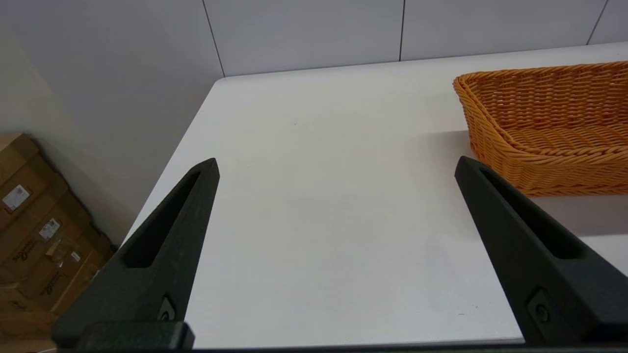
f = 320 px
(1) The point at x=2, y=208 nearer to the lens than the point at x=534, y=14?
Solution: No.
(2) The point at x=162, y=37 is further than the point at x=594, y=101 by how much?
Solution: 21.0 centimeters.
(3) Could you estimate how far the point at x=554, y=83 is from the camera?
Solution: 43.0 centimeters.
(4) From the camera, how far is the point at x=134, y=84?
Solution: 71.7 centimeters.
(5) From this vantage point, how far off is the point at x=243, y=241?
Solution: 35.6 centimeters.
